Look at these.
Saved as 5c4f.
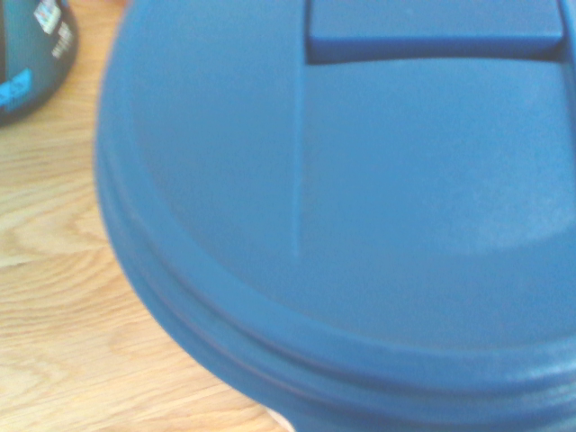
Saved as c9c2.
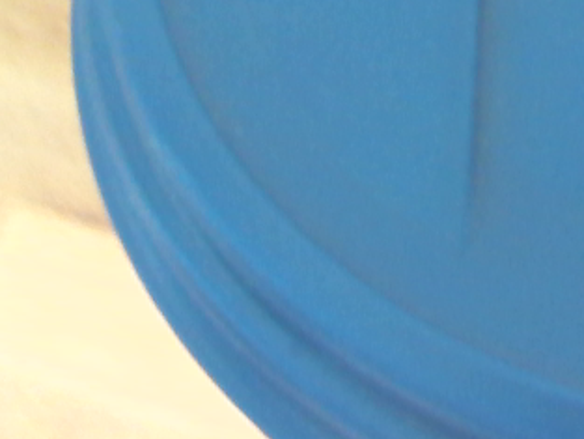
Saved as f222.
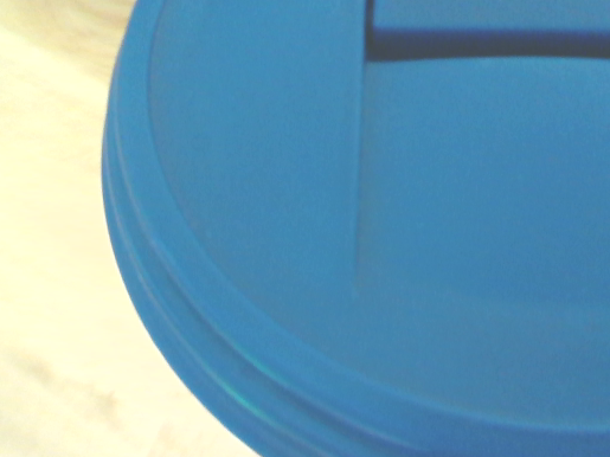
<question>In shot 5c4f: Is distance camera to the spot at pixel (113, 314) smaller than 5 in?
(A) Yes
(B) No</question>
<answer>B</answer>
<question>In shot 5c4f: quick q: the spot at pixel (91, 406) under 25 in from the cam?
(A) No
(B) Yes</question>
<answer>B</answer>
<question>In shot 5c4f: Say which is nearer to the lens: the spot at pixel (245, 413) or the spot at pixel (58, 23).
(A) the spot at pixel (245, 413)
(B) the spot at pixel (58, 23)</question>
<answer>A</answer>
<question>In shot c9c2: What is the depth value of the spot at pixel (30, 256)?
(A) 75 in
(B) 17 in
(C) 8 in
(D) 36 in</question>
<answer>B</answer>
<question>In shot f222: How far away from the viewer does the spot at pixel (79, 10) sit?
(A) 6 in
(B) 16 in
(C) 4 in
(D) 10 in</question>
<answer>B</answer>
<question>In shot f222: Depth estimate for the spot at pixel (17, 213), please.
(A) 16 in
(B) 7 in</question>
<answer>A</answer>
